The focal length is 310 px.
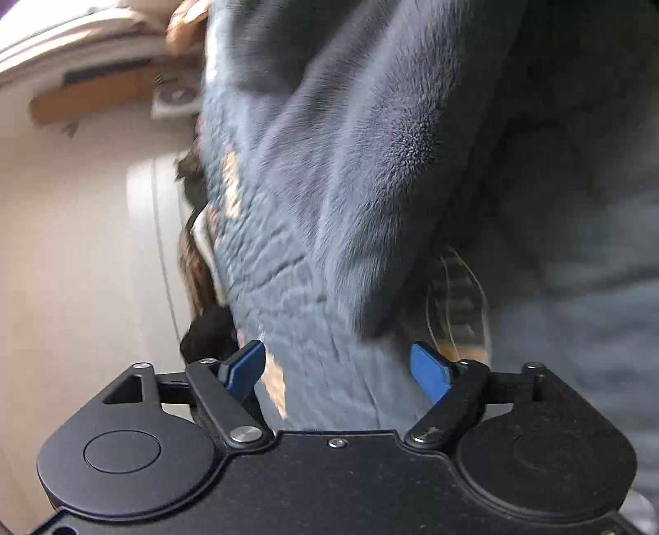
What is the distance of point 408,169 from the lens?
0.373 feet

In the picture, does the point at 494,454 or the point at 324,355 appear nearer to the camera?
the point at 494,454

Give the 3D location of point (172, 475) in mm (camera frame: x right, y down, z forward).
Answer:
(-32, 39, 43)

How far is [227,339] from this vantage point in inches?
47.14

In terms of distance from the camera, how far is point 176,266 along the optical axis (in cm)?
152.2

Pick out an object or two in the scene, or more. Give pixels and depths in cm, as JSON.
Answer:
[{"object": "towel", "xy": [370, 164], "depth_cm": 12.5}]

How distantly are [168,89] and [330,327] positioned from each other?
1.903m

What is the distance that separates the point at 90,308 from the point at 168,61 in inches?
61.18

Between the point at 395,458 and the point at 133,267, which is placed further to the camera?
the point at 133,267

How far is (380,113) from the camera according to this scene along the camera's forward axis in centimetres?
11.5

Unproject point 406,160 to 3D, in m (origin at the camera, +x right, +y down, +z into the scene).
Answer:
(0.027, -0.043, 0.112)

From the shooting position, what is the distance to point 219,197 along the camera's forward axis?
99.9 centimetres

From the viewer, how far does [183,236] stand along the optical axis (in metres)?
1.478

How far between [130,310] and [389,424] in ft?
5.502

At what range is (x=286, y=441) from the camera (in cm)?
6.0

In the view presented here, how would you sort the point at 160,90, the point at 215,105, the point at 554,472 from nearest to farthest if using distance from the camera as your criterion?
the point at 554,472 < the point at 215,105 < the point at 160,90

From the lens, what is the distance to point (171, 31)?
3.179 feet

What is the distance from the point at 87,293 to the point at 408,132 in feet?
6.358
